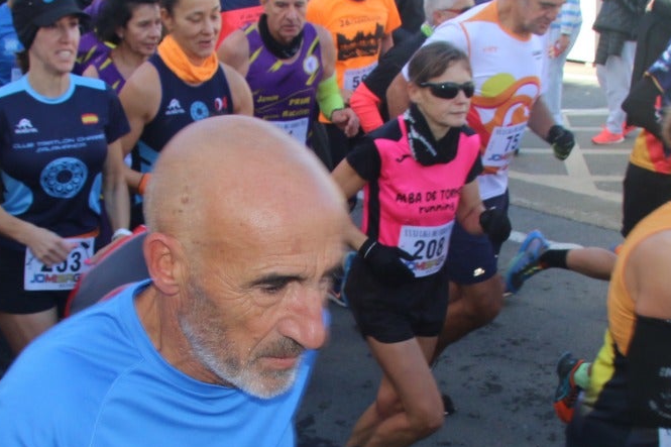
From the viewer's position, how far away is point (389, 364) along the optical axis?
431 cm

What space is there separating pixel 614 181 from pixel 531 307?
342 cm

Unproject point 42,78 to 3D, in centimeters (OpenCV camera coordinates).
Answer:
(-118, -58, 453)

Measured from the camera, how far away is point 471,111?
18.6 ft

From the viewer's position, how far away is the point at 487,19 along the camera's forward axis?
5800mm

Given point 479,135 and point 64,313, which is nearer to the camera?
point 64,313

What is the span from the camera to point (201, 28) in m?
5.33

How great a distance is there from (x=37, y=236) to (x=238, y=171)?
274cm

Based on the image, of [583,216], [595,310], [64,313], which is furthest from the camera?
[583,216]

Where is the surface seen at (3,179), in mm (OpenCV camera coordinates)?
(-1346, -178, 4526)

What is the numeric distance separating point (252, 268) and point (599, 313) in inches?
212

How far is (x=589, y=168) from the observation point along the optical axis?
34.5 feet

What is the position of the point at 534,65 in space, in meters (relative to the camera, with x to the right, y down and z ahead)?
(1.00, -0.79, 5.80)

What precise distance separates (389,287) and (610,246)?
409cm

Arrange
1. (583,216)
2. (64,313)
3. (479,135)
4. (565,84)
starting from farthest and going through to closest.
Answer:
1. (565,84)
2. (583,216)
3. (479,135)
4. (64,313)

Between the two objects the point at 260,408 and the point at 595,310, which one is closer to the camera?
the point at 260,408

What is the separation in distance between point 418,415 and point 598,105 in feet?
32.7

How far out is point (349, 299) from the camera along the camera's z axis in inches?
177

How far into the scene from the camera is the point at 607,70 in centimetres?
1187

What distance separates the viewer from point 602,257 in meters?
4.05

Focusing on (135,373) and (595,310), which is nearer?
(135,373)

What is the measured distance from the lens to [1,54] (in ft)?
25.4

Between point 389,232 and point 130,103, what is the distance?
5.21ft
